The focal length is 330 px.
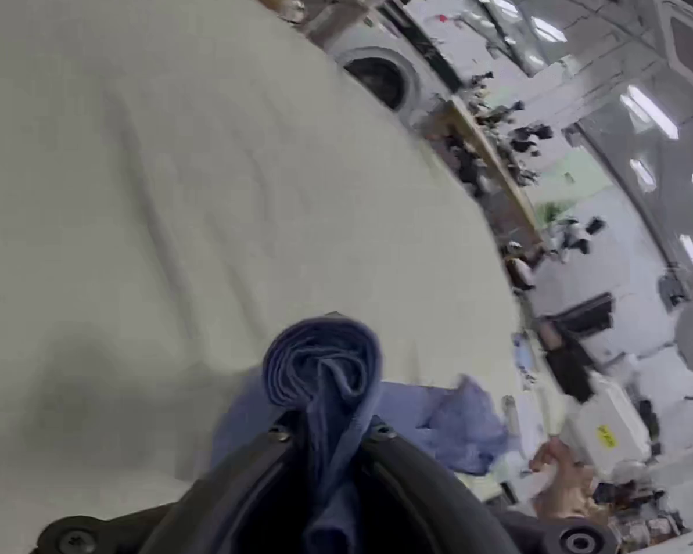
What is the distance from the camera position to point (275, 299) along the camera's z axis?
0.318m

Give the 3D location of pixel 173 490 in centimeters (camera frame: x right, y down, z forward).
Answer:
(-11.4, 14.6, 17.3)

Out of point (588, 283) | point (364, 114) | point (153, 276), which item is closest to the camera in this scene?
point (153, 276)

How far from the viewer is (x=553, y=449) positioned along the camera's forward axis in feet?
1.054

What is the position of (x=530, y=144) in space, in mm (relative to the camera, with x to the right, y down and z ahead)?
(2530, -1767, 3861)

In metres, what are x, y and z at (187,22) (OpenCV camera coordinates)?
(-0.250, -0.410, 0.386)

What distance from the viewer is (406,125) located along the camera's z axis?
3.604 feet

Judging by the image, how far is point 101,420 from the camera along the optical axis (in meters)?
0.159

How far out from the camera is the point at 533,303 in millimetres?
4677

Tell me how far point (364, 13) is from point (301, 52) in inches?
24.60

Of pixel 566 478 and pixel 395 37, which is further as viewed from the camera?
pixel 395 37

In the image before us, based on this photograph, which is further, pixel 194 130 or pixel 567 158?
pixel 567 158

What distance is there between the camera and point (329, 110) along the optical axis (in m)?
0.623

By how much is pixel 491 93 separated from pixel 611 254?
4.225 meters

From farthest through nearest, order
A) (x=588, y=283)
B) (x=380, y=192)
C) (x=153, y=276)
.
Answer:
(x=588, y=283) → (x=380, y=192) → (x=153, y=276)

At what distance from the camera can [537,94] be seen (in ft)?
17.376

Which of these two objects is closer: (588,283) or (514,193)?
(514,193)

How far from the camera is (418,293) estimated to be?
56.4 cm

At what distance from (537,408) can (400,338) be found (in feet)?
2.556

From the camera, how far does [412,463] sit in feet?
0.264

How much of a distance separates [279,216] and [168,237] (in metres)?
0.147

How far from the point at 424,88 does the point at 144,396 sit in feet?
5.141

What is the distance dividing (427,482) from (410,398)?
0.335m
